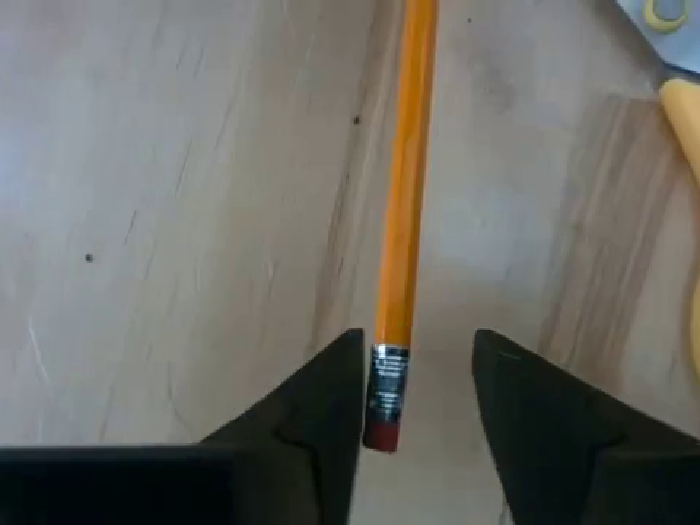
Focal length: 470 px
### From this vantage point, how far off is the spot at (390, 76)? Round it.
0.12m

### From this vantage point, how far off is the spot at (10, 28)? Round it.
0.13m

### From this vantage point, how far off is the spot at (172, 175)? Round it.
0.13m

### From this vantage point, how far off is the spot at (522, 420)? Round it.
0.08m

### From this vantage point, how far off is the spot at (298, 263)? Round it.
0.12m

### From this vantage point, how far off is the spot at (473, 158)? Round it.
0.12m

